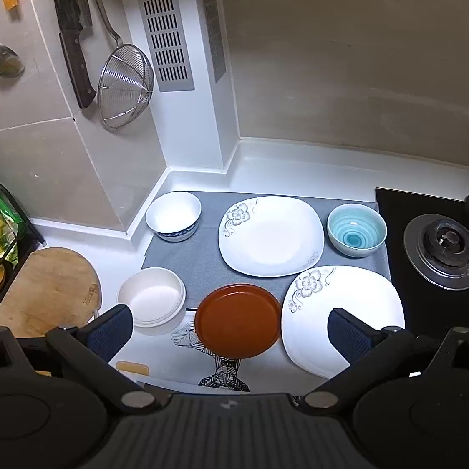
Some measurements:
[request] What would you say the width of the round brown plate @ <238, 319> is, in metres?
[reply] roughly 0.146 metres
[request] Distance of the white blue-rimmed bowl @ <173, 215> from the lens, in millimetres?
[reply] roughly 655 millimetres
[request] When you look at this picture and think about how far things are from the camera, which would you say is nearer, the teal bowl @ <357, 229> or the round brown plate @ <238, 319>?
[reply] the round brown plate
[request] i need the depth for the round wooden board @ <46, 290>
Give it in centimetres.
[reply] roughly 60.3 centimetres
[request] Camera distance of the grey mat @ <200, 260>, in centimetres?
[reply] roughly 62.6 centimetres
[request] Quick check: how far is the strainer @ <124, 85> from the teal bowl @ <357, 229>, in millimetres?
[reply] roughly 534 millimetres
